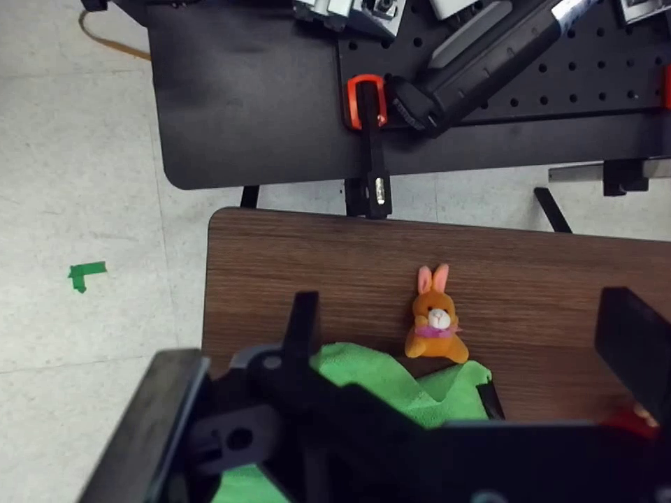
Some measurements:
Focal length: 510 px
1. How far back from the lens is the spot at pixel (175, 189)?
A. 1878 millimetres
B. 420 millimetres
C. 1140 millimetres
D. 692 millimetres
C. 1140 millimetres
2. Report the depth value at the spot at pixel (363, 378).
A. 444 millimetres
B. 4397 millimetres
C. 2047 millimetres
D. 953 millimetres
A. 444 millimetres
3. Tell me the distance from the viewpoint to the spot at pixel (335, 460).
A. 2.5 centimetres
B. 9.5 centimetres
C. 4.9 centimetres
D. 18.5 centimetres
B. 9.5 centimetres
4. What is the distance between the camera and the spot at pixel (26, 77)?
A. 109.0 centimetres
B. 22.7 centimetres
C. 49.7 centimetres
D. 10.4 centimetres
A. 109.0 centimetres
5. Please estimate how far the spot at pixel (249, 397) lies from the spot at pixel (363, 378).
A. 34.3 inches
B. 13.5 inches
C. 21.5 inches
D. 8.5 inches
B. 13.5 inches
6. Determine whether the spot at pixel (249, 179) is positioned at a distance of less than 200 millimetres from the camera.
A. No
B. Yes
A. No
